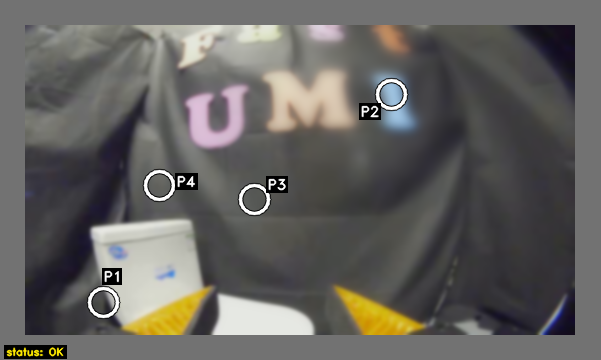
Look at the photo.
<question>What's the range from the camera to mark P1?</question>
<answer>392 millimetres.</answer>
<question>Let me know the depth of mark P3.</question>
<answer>831 millimetres.</answer>
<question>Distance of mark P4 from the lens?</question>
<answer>848 millimetres.</answer>
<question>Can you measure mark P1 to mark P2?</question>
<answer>1427 millimetres.</answer>
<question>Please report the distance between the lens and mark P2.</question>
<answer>837 millimetres.</answer>
